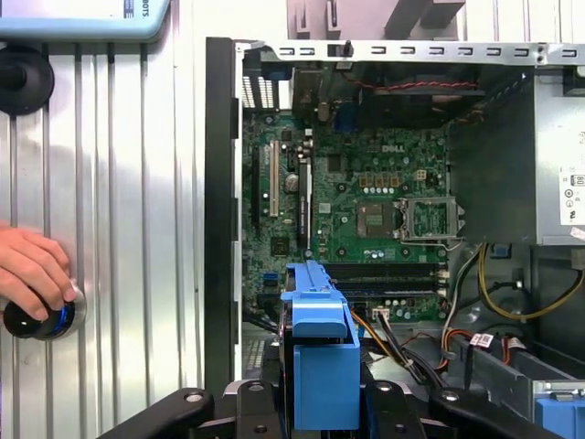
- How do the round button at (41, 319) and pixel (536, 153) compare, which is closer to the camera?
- pixel (536, 153)
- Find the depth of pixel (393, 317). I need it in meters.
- 0.415 meters
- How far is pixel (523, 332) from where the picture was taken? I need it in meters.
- 0.370 meters
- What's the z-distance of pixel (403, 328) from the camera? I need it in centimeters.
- 42.1 centimeters
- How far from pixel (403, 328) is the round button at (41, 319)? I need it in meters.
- 0.396 meters
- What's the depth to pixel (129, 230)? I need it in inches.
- 17.2 inches
